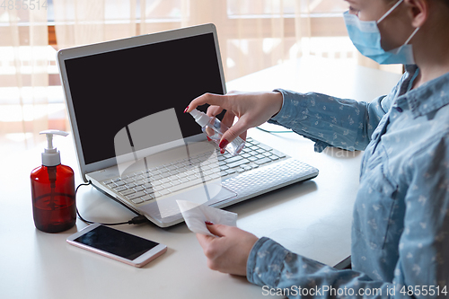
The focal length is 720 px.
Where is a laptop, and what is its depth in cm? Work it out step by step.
Location: (158, 125)
Opposite edges: (61, 49), (257, 195)
Apparent size = √((257 - 61)² + (195 - 49)²) = 244 px
True size ≈ 42.7 cm
Depth = focal length × true size / apparent size = 720 × 42.7 / 244 = 126.0 cm
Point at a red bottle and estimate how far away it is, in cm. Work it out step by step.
Location: (53, 190)
Opposite edges: (50, 130), (55, 232)
Apparent size = √((55 - 50)² + (232 - 130)²) = 102 px
True size ≈ 15.4 cm
Depth = focal length × true size / apparent size = 720 × 15.4 / 102 = 108.7 cm
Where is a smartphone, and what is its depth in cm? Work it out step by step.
Location: (117, 244)
Opposite edges: (72, 234), (161, 254)
Apparent size = √((161 - 72)² + (254 - 234)²) = 91 px
True size ≈ 13.6 cm
Depth = focal length × true size / apparent size = 720 × 13.6 / 91 = 107.6 cm
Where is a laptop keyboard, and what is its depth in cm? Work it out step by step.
Location: (190, 174)
Opposite edges: (110, 189), (282, 153)
Apparent size = √((282 - 110)² + (189 - 153)²) = 176 px
True size ≈ 30.4 cm
Depth = focal length × true size / apparent size = 720 × 30.4 / 176 = 124.4 cm
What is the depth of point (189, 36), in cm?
132.5
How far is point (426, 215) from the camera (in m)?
0.88
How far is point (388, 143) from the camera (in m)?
0.98
